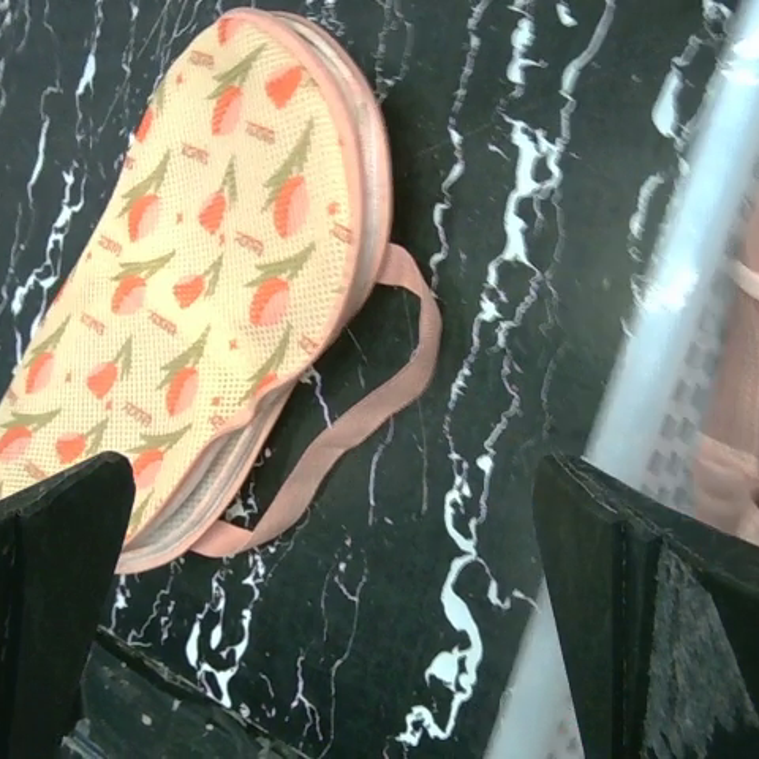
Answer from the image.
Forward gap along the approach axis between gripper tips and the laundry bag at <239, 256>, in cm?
about 19.1 cm

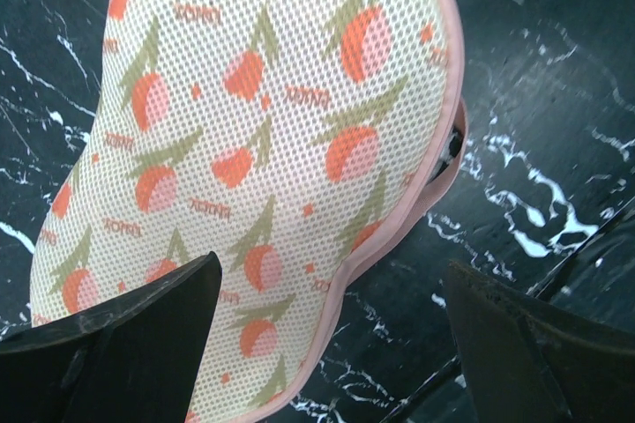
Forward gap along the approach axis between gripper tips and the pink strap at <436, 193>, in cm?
about 7.9 cm

